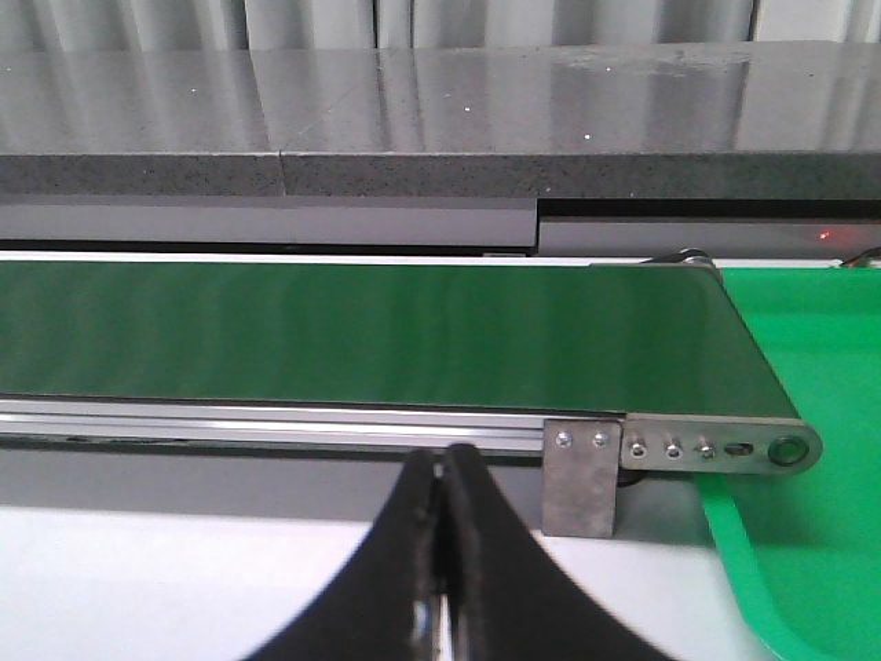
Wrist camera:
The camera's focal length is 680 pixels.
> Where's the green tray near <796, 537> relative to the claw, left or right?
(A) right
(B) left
(A)
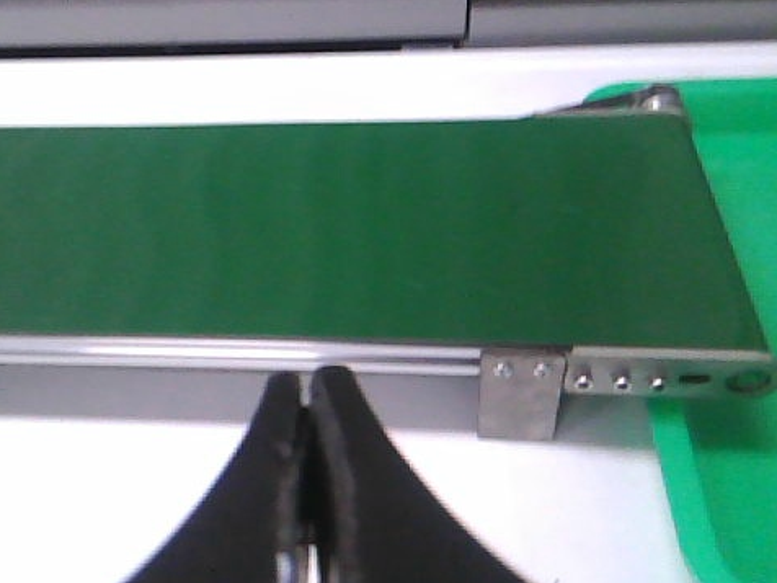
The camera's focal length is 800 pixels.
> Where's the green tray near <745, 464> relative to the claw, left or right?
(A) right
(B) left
(A)
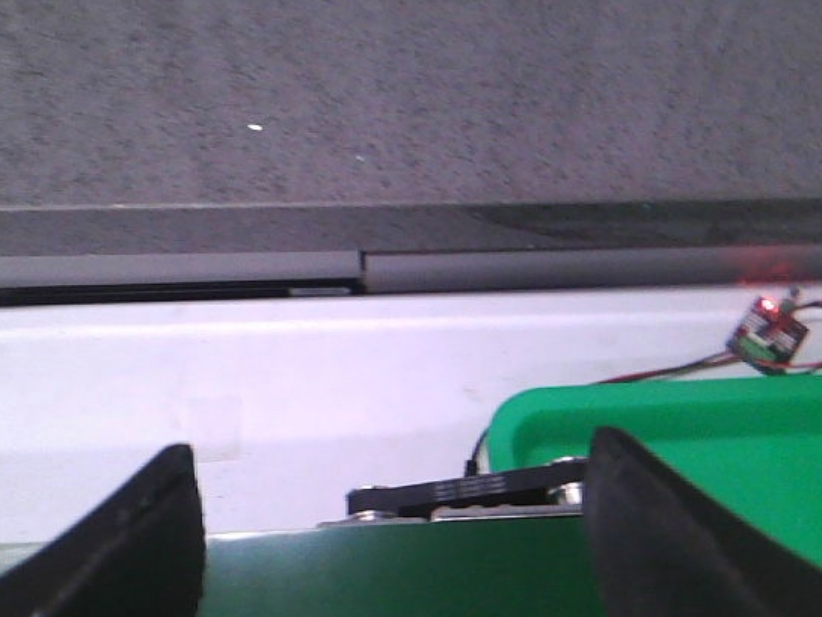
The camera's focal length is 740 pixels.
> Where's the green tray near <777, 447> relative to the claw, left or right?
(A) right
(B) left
(A)
